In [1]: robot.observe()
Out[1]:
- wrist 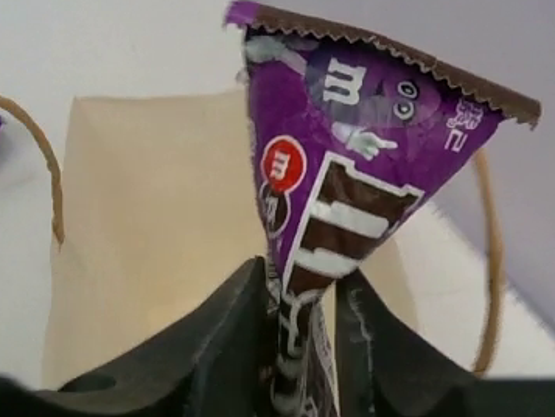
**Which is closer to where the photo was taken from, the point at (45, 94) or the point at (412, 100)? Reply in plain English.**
Of the point at (45, 94) and the point at (412, 100), the one in front from the camera's view is the point at (412, 100).

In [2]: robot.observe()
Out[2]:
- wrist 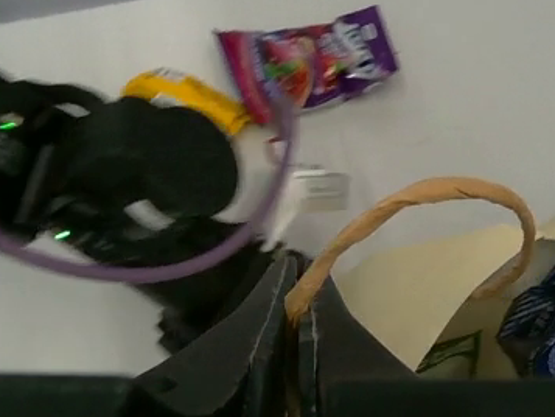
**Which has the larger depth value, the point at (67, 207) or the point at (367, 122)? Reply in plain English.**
Of the point at (67, 207) and the point at (367, 122), the one farther from the camera is the point at (367, 122).

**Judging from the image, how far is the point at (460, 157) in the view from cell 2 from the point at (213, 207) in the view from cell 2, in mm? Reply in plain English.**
Between the point at (460, 157) in the view from cell 2 and the point at (213, 207) in the view from cell 2, the distance is 334 mm.

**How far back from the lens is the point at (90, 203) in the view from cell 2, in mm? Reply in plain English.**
The camera is separated from the point at (90, 203) in the view from cell 2 by 317 mm.

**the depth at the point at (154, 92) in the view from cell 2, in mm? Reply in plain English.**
The point at (154, 92) in the view from cell 2 sits 589 mm from the camera.

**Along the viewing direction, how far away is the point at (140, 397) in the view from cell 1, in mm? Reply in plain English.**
The point at (140, 397) in the view from cell 1 lies at roughly 67 mm from the camera.

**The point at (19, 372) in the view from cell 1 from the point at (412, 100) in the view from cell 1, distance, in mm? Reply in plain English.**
The distance from the point at (19, 372) in the view from cell 1 to the point at (412, 100) in the view from cell 1 is 439 mm.

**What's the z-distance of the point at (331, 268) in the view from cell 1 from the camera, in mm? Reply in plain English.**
The range from the camera to the point at (331, 268) in the view from cell 1 is 122 mm.

